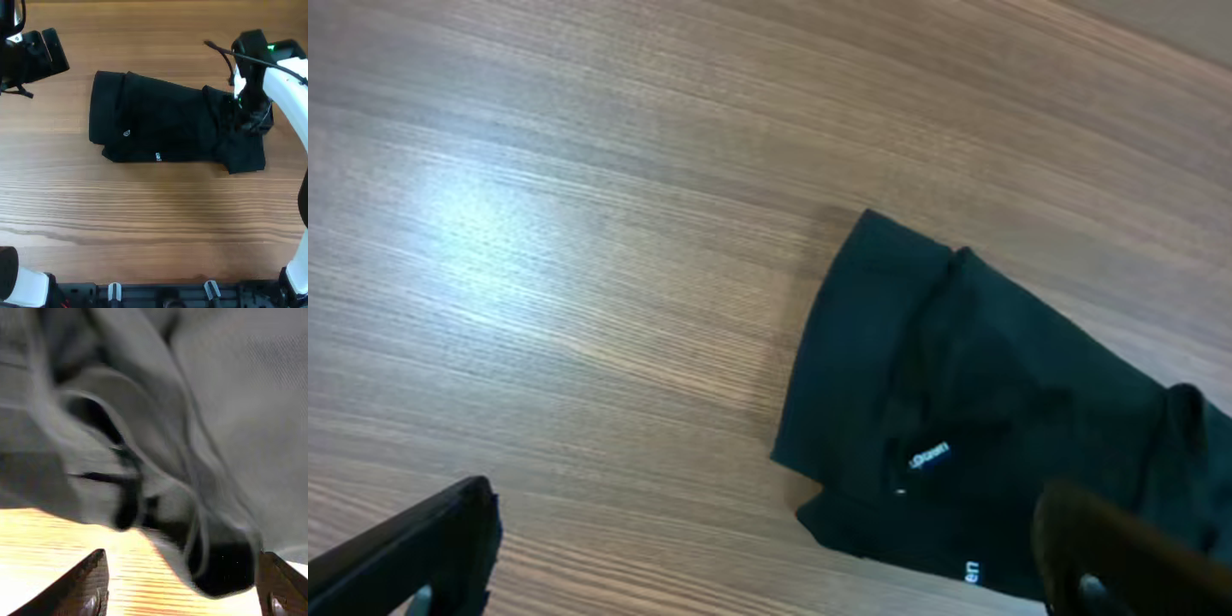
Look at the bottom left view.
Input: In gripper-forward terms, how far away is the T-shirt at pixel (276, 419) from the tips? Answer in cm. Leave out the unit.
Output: 5.3
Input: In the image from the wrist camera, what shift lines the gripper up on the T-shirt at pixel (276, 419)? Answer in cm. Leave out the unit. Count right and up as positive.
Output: (4.1, 3.5)
